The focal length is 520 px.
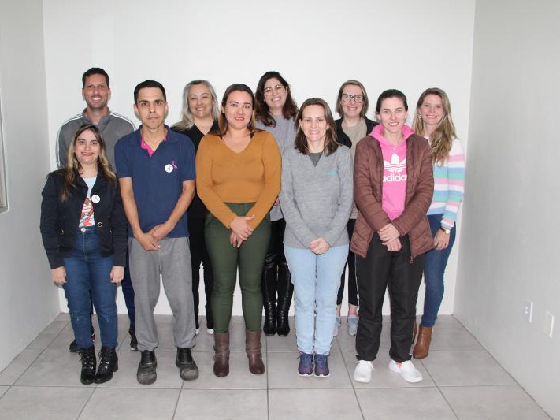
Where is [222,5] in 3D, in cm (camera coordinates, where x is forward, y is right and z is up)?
(367, -41, 145)

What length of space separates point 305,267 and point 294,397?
0.69m

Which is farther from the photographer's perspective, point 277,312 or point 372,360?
point 277,312

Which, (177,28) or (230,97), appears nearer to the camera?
(230,97)

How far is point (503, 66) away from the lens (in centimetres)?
323

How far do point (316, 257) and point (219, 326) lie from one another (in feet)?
2.24

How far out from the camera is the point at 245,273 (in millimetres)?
2912

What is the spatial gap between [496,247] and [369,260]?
0.97 m

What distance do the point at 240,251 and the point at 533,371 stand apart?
5.55 ft

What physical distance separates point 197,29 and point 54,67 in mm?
1054

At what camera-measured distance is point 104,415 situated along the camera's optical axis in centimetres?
257

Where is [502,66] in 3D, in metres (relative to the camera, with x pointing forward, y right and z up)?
(3.25, 1.37, 0.89)

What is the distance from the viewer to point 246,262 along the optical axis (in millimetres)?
2883

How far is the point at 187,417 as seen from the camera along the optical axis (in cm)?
257

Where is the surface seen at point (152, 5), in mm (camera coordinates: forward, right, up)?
(3638, -898, 1441)

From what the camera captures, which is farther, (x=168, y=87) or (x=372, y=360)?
(x=168, y=87)

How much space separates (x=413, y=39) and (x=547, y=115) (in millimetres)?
1321

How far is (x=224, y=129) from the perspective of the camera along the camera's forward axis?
9.39 feet

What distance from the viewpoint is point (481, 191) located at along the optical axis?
11.6ft

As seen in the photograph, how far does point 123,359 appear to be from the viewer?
10.4 ft

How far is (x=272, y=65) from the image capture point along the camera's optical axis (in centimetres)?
375
